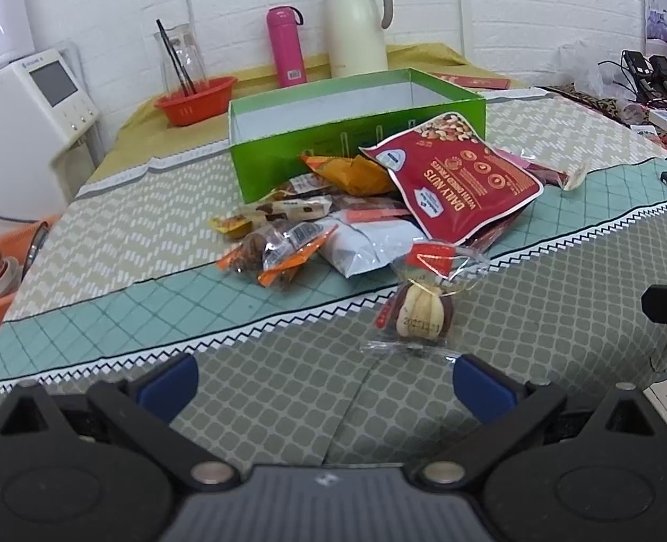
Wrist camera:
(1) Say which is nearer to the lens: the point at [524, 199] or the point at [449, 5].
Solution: the point at [524, 199]
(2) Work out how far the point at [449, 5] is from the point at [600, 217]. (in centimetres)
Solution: roughly 82.3 cm
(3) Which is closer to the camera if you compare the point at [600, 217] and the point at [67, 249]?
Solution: the point at [600, 217]
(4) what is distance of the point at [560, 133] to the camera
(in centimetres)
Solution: roughly 46.0 cm
